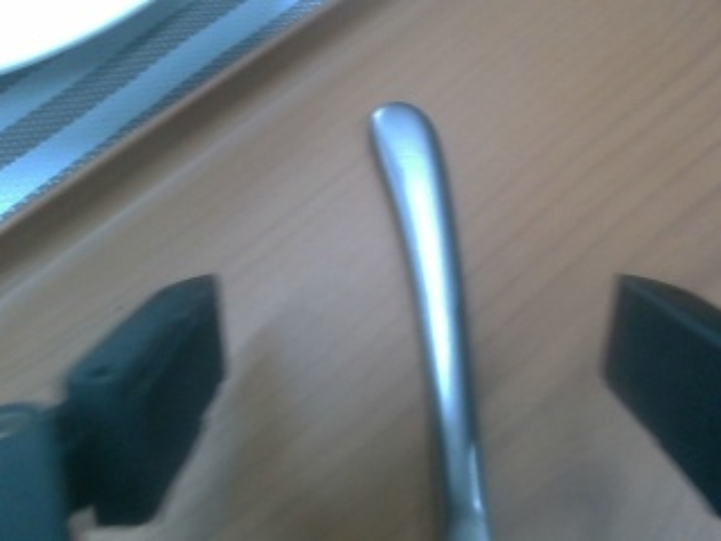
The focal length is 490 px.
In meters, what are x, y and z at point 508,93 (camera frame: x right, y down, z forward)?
(0.045, -0.054, 0.149)

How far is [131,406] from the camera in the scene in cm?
6.4

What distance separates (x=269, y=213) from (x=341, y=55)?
55mm

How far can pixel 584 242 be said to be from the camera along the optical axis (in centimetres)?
13.7

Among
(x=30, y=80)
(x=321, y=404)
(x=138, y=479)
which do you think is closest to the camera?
(x=138, y=479)

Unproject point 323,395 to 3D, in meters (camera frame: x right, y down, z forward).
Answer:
(-0.009, 0.031, 0.123)

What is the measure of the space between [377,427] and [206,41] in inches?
4.98

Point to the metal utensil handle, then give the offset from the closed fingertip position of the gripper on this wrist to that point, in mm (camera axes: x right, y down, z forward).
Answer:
[431, 294], offset (8, -1, 16)

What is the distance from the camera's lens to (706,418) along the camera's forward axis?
0.070 metres

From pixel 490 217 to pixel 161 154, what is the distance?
9.3 centimetres

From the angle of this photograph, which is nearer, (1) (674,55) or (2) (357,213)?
(2) (357,213)

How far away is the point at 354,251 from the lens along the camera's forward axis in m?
0.133

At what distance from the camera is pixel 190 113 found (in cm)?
13.4

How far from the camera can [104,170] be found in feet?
0.417

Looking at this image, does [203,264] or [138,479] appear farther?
[203,264]

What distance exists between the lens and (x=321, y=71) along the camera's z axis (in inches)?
5.79

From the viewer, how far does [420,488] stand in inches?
4.63

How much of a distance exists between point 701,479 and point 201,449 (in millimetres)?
101
